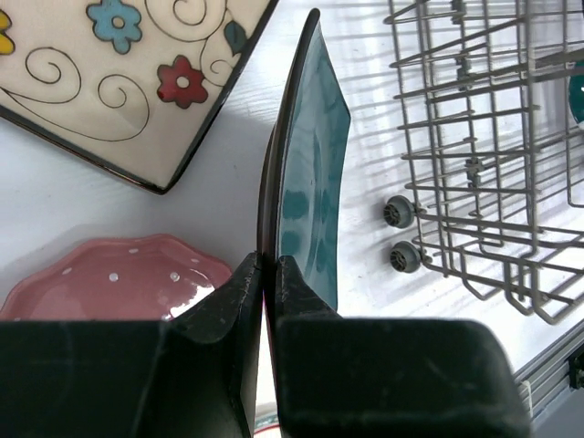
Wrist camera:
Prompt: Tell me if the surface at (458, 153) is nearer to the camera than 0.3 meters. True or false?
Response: false

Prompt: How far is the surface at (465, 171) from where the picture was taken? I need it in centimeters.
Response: About 42.5 centimeters.

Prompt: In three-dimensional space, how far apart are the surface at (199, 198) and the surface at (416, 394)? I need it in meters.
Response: Somewhere around 0.282 meters.

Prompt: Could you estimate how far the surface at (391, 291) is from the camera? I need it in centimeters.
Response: 41.2 centimeters or so.

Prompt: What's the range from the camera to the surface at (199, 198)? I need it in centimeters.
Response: Approximately 29.7 centimeters.

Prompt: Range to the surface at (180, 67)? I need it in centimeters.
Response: 27.4 centimeters.

